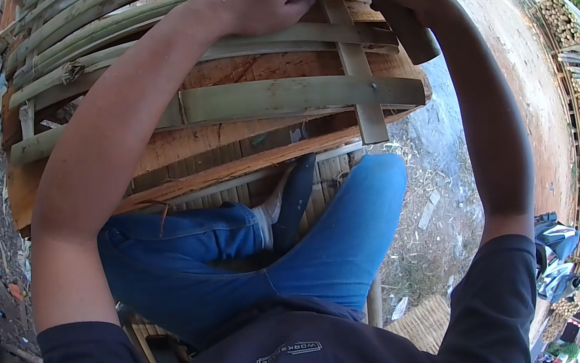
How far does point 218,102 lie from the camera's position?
7.91 inches

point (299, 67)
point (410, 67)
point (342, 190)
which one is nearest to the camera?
point (299, 67)

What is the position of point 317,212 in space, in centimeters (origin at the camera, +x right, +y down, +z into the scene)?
(6.9, 7.7, 60.9)

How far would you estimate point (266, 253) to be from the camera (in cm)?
53.3

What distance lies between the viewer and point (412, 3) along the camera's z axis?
0.181 meters

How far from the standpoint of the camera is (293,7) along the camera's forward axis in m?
0.190

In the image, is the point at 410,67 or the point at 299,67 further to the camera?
the point at 410,67

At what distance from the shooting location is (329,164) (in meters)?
0.616

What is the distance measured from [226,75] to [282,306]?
0.367 meters

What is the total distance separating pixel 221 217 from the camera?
516mm

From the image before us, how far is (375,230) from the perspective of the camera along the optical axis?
0.494m

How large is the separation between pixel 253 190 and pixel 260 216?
0.078 metres

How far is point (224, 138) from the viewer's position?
0.225 meters

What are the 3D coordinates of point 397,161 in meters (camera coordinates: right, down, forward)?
(0.265, -0.048, 0.569)

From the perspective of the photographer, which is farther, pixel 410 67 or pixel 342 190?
pixel 342 190

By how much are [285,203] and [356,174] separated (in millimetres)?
176

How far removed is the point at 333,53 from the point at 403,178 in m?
0.419

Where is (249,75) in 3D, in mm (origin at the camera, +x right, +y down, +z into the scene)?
(-39, -106, 231)

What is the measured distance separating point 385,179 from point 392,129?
969 millimetres

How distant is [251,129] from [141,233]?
34.2 cm

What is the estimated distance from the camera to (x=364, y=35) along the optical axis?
22.5 centimetres

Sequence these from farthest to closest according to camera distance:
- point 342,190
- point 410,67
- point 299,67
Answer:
point 342,190, point 410,67, point 299,67
